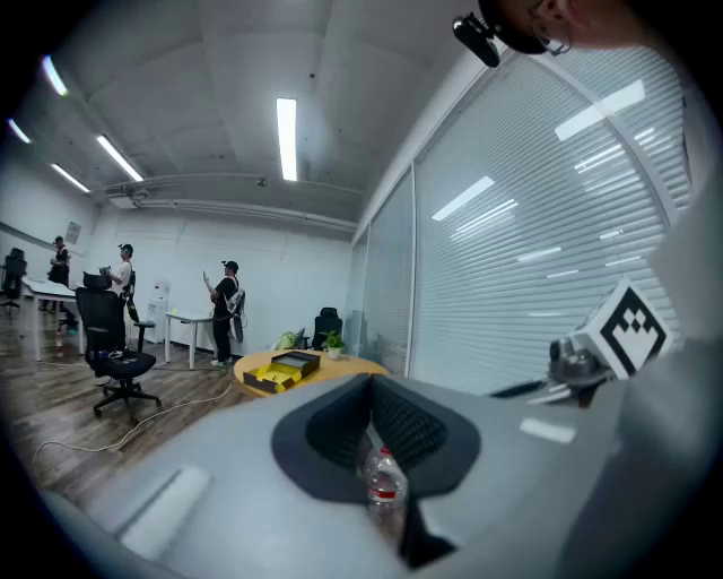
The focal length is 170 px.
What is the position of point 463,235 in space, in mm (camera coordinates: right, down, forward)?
(464, -243, 719)

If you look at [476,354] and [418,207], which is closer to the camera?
[476,354]

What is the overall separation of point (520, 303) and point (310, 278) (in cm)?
323.0

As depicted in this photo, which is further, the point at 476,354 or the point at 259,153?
the point at 259,153

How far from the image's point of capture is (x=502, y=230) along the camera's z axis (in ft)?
1.719

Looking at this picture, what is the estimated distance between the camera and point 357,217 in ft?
10.398

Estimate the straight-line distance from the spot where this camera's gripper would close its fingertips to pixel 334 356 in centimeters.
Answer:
133.0

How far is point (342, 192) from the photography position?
2958 millimetres

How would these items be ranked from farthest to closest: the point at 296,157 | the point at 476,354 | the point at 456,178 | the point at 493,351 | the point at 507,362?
the point at 296,157 > the point at 456,178 > the point at 476,354 > the point at 493,351 > the point at 507,362

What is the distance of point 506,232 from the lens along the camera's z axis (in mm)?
506

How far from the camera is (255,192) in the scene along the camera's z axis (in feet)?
9.533

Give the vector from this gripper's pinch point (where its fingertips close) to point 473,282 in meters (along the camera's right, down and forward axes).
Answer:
(0.448, -0.075, 0.534)

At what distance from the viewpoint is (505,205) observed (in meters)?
0.504

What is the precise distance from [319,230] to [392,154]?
218.3cm

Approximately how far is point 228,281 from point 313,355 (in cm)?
230.6

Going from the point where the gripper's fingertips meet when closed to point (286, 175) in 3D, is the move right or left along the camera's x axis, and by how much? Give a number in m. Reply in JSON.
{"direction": "left", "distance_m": 1.092}

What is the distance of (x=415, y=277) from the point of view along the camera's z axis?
1.036 meters

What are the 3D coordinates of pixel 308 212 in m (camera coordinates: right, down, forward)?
(-1.152, -1.552, 3.242)

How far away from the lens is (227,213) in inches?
102.29

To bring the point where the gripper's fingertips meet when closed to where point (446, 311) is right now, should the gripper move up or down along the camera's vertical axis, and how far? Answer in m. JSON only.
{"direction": "down", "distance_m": 0.064}

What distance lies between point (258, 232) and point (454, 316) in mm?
3712

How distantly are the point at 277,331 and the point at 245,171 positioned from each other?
3.261 metres

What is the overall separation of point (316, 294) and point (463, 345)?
2928 millimetres

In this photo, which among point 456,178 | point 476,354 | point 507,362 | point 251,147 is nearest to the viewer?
point 507,362

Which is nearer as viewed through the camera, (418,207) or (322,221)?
(418,207)

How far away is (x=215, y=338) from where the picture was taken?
7.426 ft

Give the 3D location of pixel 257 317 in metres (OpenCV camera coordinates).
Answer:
(-2.032, 0.562, 2.871)
